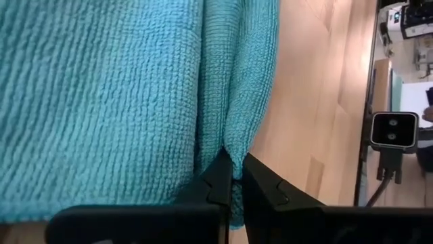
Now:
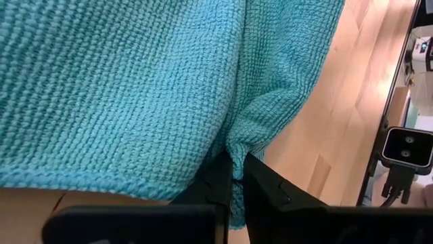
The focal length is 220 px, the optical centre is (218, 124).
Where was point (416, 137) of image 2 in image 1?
[398, 119]
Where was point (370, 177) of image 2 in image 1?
[363, 163]
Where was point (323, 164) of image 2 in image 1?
[316, 164]
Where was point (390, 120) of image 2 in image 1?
[374, 103]
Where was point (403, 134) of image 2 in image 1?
[387, 118]
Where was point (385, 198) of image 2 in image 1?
[380, 181]
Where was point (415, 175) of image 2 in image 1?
[404, 155]
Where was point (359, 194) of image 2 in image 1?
[355, 182]
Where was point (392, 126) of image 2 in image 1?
[376, 111]
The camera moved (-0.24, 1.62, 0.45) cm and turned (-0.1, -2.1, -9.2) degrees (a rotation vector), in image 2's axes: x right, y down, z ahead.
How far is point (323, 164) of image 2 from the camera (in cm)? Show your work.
Same point in image 1: (316, 164)
Lens distortion: small
Corrected for the turn = (316, 164) rotated by (0.1, 2.1, 9.2) degrees = (318, 180)
Disparity in y = 180 − 164 = 16 px
Pixels from centre = 180 − 124 = 56 px
Depth = (focal length × move down − pixels from centre × move ahead) / disparity = (220 × 1.62 − 56 × 0.45) / 16 = (356.4 − 25.2) / 16 = 331.2 / 16 = 20.7 cm
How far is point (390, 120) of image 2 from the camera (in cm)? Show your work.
Same point in image 1: (374, 103)
Lens distortion: small
Corrected for the turn = (374, 103) rotated by (0.1, 2.1, 9.2) degrees = (388, 129)
Disparity in y = 129 − 120 = 9 px, too small to triangulate
Depth by eye ≈ 31.3 cm
